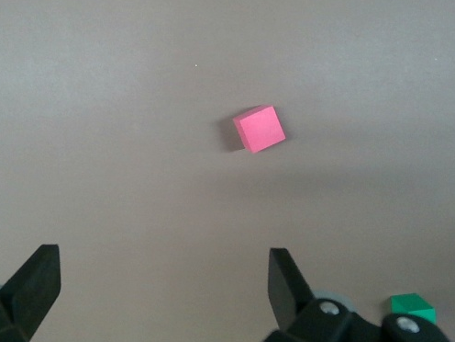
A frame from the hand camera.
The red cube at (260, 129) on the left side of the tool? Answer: no
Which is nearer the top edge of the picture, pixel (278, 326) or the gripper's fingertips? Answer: the gripper's fingertips
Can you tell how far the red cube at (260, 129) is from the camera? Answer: 57.7 centimeters
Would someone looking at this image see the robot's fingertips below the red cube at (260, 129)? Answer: yes
